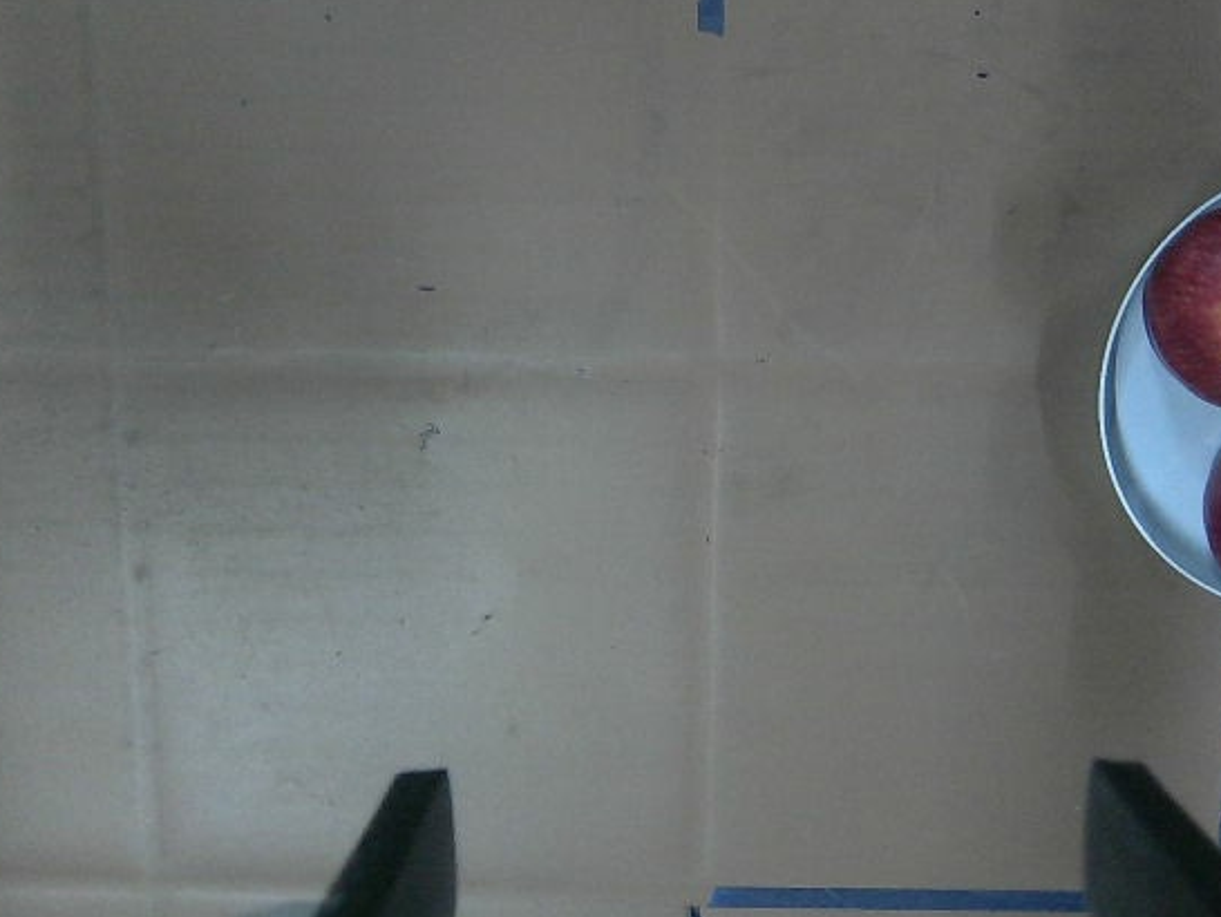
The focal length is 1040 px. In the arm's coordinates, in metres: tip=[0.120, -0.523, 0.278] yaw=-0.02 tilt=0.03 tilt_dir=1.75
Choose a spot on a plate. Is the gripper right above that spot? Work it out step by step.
Plate: at (1141, 484)
Going straight down, the gripper lands at: (722, 501)
Gap right in the picture ≈ 0.171 m
Gap up in the picture ≈ 0.005 m
Picture right, in the arm's axes = (cos(yaw), sin(yaw)) = (cos(-0.02), sin(-0.02)) = (1.000, -0.020)
Picture up, in the arm's axes = (-sin(yaw), cos(yaw)) = (0.020, 1.000)
Move = gap right * picture right + gap up * picture up = 0.171 * (1.000, -0.020) + 0.005 * (0.020, 1.000) = (0.171, 0.002) m
Target = tip + move = (0.120, -0.523) + (0.171, 0.002) = (0.291, -0.521) m
Distance to move = sqrt(0.171^2 + 0.002^2) = 0.171 m
Lined up (within 0.02 m)? 0.171 >= 0.02, so no
